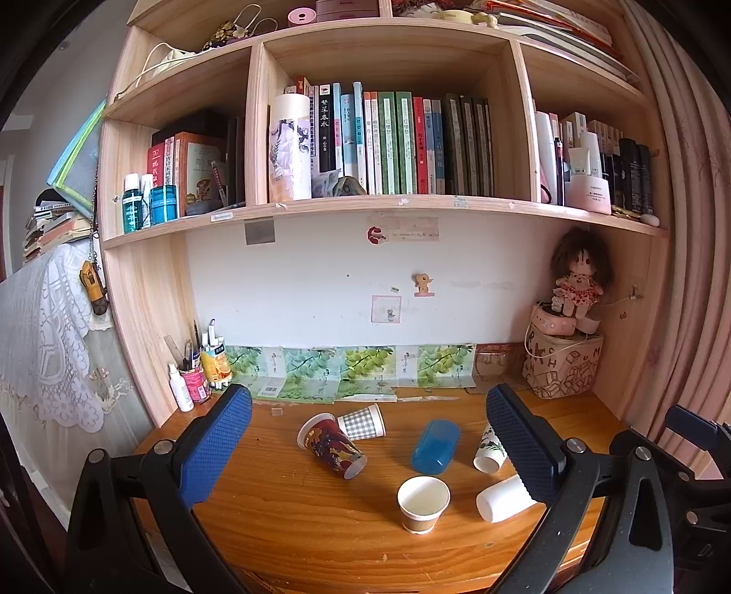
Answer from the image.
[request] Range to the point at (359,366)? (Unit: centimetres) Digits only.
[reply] 74.4
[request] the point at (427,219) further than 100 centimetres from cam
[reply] Nope
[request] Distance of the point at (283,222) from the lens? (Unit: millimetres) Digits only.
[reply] 642
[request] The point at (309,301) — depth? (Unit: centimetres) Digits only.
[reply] 69.8
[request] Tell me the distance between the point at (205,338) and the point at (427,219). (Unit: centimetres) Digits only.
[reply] 64.6
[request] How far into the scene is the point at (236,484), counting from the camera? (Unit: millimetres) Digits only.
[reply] 400
